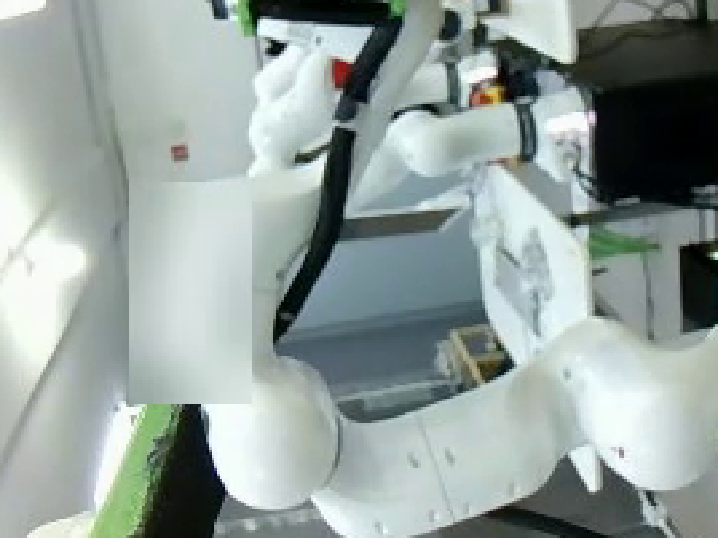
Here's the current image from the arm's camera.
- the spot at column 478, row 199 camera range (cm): 270.6
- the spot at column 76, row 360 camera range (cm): 436.4
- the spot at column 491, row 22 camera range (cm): 222.0
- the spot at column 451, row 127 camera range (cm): 194.0
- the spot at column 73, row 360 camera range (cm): 431.7
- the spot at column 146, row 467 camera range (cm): 12.7
